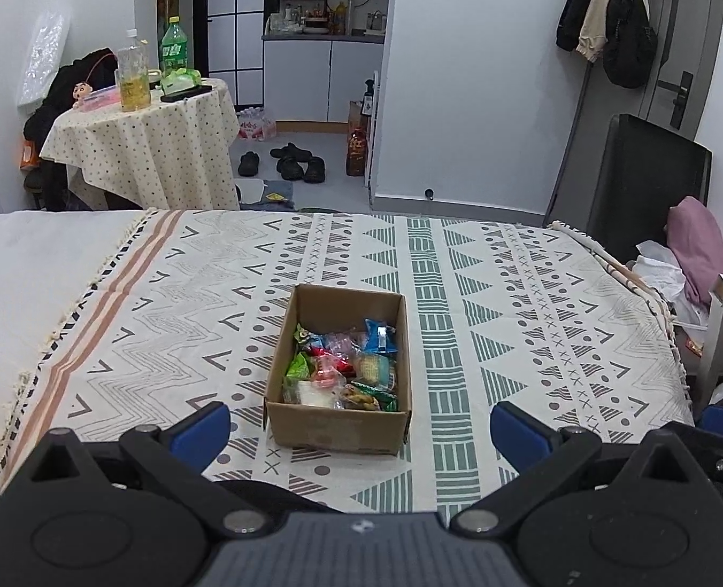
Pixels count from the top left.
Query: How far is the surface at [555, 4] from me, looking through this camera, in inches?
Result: 48 inches
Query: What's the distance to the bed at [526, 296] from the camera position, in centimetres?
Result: 71 centimetres
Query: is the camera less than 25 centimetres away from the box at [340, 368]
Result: no
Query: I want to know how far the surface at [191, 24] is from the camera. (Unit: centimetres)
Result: 255 centimetres
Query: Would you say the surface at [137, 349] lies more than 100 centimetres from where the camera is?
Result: no
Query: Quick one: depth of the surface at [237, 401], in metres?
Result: 0.49 metres
